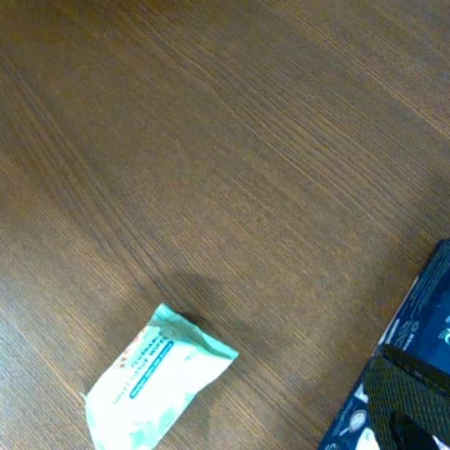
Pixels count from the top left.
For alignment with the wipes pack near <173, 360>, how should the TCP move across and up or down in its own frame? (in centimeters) 0.3 centimetres to the right, 14.0 centimetres down.
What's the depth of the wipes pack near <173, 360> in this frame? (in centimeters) 28.8 centimetres.
